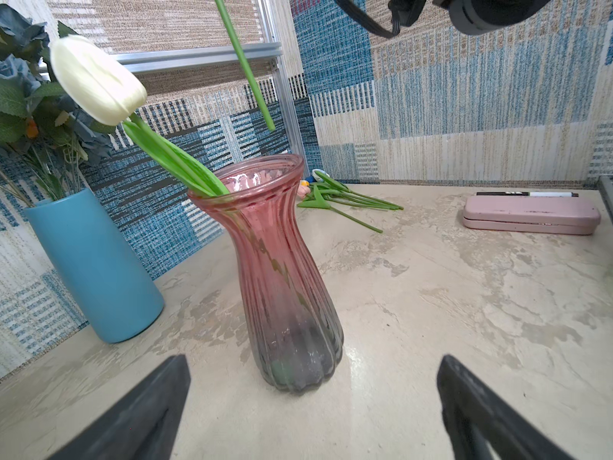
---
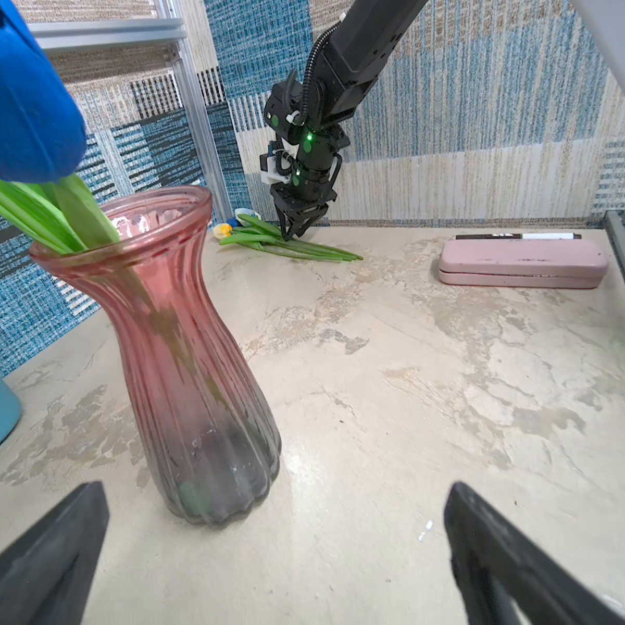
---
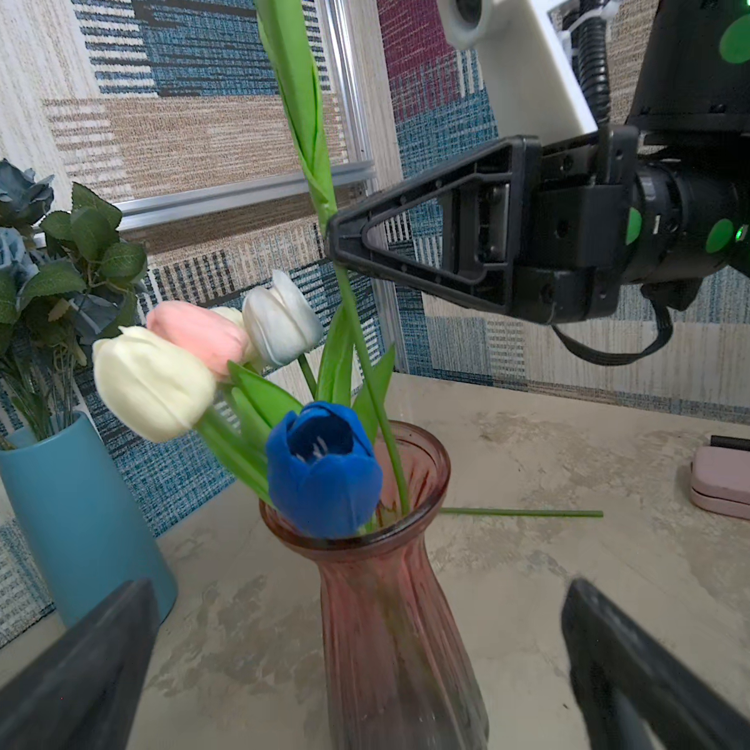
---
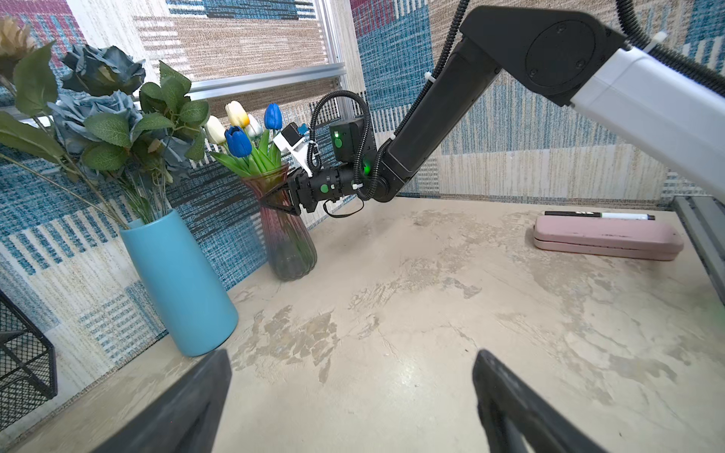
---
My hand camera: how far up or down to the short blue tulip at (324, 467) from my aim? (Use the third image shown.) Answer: up 18 millimetres
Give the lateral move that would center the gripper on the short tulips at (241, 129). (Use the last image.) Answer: left 182 millimetres
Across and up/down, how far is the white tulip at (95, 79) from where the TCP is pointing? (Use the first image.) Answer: left 120 millimetres / up 90 millimetres
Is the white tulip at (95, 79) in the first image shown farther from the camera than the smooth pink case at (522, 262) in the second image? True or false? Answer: false
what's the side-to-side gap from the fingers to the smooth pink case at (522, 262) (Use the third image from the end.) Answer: right 303 millimetres
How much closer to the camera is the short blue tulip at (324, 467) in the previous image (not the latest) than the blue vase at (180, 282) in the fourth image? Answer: 268 millimetres
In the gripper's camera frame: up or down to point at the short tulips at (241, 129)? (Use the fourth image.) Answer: up
